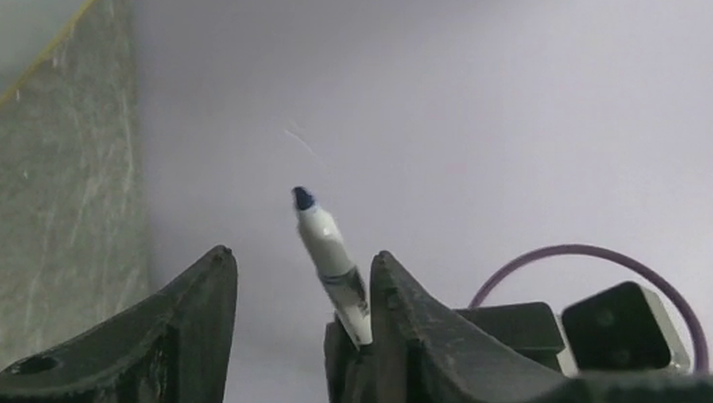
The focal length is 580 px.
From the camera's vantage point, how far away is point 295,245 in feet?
2.637

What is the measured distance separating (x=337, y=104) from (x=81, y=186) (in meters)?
0.348

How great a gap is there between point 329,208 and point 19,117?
16.30 inches

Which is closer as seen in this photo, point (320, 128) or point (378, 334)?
point (378, 334)

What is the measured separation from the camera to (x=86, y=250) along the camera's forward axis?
1.933 ft

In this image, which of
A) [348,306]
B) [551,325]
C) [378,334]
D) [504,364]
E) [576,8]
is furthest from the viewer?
[576,8]

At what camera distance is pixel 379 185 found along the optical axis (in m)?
0.793

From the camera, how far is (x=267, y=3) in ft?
2.559

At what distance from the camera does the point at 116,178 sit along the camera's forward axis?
668 millimetres

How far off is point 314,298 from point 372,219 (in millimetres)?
137

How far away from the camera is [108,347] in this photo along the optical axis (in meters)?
0.081

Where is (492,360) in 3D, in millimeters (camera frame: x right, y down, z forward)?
(18, 21, 79)

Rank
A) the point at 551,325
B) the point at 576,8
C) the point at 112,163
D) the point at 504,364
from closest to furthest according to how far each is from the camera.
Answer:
the point at 504,364 < the point at 551,325 < the point at 112,163 < the point at 576,8

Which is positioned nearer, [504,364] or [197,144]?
[504,364]

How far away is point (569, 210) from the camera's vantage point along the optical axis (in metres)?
0.786

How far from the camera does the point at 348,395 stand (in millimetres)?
201

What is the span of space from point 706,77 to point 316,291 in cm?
58.5

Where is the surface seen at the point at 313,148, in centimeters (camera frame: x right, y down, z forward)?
(-6.0, -7.2, 79.2)

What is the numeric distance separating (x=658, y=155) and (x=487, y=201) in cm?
22.8

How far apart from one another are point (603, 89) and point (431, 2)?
0.252 m

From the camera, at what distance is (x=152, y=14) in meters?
0.786

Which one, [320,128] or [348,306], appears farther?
[320,128]

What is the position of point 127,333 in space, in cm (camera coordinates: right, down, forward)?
(-3.5, 2.0, 8.8)
